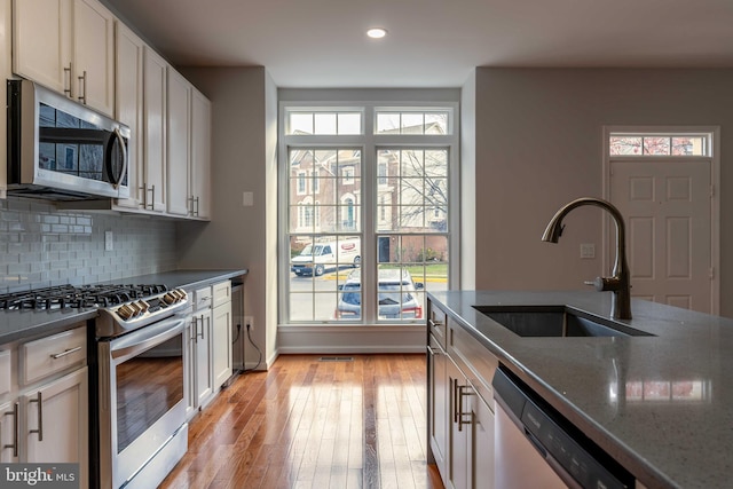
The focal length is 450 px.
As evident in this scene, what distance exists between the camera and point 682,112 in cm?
402

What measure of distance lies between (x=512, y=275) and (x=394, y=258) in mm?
1181

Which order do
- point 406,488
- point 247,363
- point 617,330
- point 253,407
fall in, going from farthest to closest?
1. point 247,363
2. point 253,407
3. point 406,488
4. point 617,330

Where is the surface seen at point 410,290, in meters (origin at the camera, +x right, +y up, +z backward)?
(0.45, -0.47, -4.63)

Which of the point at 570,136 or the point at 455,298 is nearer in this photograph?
the point at 455,298

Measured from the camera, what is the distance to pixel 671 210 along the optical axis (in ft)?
13.2

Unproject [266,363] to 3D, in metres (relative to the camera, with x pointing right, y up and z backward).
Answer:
(-0.88, -1.04, -3.98)

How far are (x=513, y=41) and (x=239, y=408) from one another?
3.33 metres

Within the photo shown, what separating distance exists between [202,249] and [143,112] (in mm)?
1463

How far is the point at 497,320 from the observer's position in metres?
1.85

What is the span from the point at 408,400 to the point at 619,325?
2.03 meters

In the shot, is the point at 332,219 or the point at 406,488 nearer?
the point at 406,488

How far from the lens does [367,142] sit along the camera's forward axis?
4543 millimetres

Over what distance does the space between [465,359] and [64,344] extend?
1.37 m

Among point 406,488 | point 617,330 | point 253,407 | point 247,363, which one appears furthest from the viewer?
point 247,363

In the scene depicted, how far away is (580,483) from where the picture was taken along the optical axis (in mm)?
697

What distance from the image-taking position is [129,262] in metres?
3.20

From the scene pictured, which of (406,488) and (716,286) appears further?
(716,286)

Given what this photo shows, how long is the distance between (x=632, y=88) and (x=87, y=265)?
448cm

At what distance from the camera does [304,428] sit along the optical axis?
108 inches

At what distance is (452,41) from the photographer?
344cm

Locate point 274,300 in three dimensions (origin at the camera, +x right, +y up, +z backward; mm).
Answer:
(-875, -532, -4312)

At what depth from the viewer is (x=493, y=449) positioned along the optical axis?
122 cm
